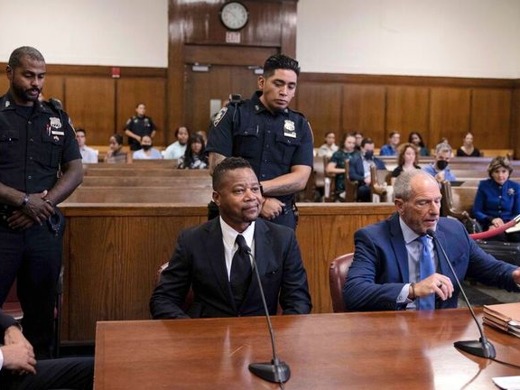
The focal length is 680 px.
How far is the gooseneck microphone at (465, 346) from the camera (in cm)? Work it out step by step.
Edge pixels: (427, 231), (491, 359)
Real size parallel to the image plane ≈ 41.3 cm
Size in pixels = √((491 - 427)² + (359 - 231)²) = 143 px
Depth = focal length · real size / size in pixels = 680 · 41.3 / 143 = 196.4 cm
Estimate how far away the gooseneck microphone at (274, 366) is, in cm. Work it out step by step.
Edge pixels: (244, 247), (286, 381)
Real size parallel to the image plane ≈ 36.4 cm
Size in pixels = √((286 - 244)² + (381 - 247)²) = 140 px
Depth = focal length · real size / size in pixels = 680 · 36.4 / 140 = 176.8 cm
